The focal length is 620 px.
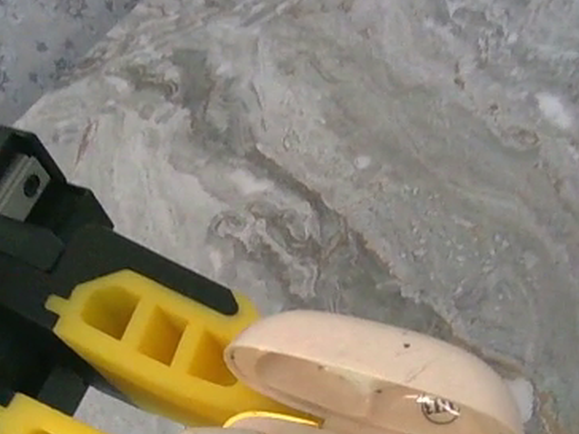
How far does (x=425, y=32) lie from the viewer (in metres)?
0.471

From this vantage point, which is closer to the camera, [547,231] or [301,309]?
[547,231]

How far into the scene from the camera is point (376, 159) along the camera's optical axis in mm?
418

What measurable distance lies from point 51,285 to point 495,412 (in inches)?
3.98

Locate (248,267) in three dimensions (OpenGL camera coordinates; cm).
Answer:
(-2.7, -3.3, -40.3)

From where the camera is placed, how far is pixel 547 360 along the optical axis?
0.309 meters

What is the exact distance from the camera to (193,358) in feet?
0.460

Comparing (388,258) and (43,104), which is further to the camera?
(43,104)

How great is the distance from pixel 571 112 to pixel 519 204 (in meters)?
0.069

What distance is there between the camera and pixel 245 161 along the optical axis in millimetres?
460

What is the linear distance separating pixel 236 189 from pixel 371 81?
123 millimetres

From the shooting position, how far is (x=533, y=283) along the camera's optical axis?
1.095ft

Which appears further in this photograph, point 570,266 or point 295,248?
point 295,248

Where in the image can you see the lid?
(369,380)

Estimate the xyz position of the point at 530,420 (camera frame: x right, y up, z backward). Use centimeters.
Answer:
(11.1, -9.5, -29.5)

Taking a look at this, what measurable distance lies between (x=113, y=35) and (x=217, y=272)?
0.341 metres

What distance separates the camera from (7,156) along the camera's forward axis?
0.161 meters

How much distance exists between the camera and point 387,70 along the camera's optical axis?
46.3 cm
